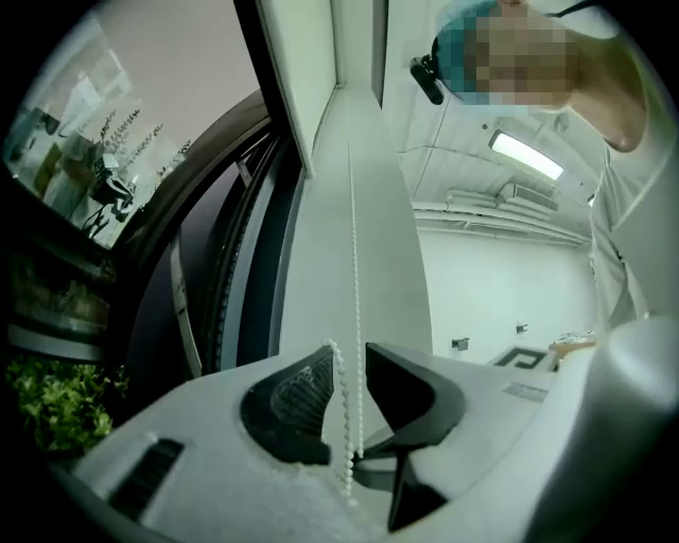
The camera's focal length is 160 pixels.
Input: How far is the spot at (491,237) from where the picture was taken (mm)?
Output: Around 1823 mm.
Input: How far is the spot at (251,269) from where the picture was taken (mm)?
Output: Around 229 mm.
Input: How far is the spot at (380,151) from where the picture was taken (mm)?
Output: Around 360 mm.
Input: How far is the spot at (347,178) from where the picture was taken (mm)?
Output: Around 330 mm.
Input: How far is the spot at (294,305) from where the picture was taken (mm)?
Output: Around 243 mm.
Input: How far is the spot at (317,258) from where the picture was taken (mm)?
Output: Around 269 mm.
